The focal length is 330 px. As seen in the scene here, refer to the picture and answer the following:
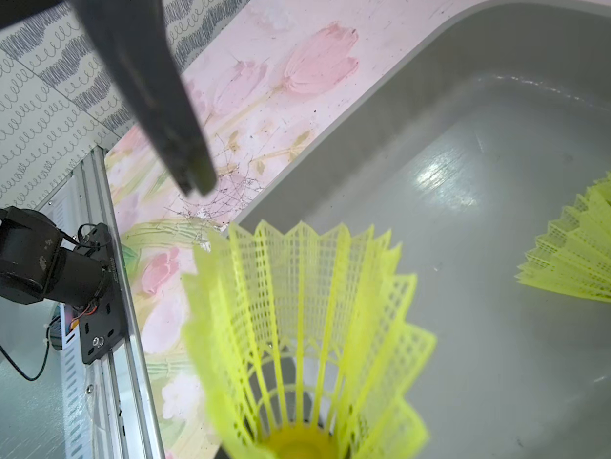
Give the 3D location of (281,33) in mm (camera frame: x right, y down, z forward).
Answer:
(-37, -269, 493)

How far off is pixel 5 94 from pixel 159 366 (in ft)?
1.640

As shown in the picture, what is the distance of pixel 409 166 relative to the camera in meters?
0.310

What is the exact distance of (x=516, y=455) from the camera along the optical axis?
0.641 feet

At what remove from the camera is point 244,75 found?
1.626 feet

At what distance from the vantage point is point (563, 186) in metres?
0.247

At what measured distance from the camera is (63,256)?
1.302 ft

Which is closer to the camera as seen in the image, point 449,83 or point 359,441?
point 359,441

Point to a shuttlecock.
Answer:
(304,359)

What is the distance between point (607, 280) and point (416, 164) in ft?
0.520

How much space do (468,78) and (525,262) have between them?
6.49 inches

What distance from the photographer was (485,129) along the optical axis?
291 millimetres

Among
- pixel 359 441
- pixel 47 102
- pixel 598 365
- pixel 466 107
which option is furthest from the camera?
pixel 47 102

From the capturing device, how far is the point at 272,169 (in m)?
0.392

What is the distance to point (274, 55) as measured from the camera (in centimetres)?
47.9

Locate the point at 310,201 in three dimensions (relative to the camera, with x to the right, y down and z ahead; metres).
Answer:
(0.004, -0.025, 0.323)

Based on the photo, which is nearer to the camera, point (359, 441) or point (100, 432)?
point (359, 441)

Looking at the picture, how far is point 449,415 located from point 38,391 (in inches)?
19.98
